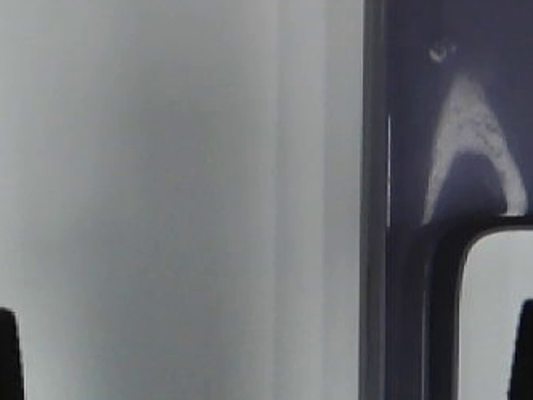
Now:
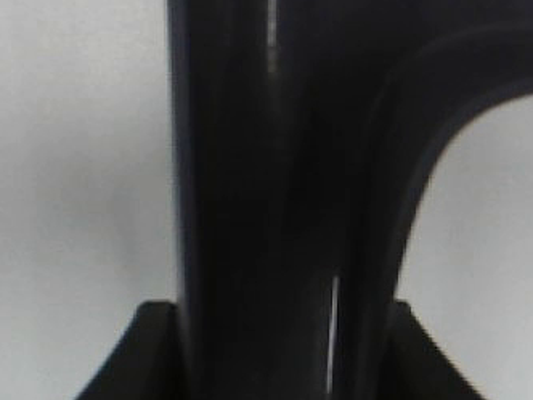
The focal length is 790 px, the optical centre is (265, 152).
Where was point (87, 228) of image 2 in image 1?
[257, 306]
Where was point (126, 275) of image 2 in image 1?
[276, 334]
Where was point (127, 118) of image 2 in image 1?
[281, 242]
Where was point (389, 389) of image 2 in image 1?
on the gripper
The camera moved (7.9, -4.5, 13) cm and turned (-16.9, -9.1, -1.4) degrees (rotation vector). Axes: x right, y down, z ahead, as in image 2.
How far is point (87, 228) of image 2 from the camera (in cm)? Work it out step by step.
In image 1: (257, 306)
Lens distortion: small
With the camera's turn undone = (257, 306) rotated by (16.9, 9.1, 1.4) degrees = (383, 72)
Parallax in x = 383 - 87 = 296 px
Pixels from centre = 383 - 265 = 118 px
Depth = (focal length · move right - pixels from centre · move ahead) / parallax = (790 · 7.9 - 118 · 13) / 296 = (6241 - 1534) / 296 = 4707 / 296 = 15.9 cm
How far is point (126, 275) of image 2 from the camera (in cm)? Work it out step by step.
In image 1: (276, 334)
Lens distortion: small
With the camera's turn undone = (276, 334) rotated by (16.9, 9.1, 1.4) degrees = (400, 100)
Parallax in x = 400 - 126 = 274 px
Pixels from centre = 400 - 265 = 135 px
Depth = (focal length · move right - pixels from centre · move ahead) / parallax = (790 · 7.9 - 135 · 13) / 274 = (6241 - 1755) / 274 = 4486 / 274 = 16.4 cm
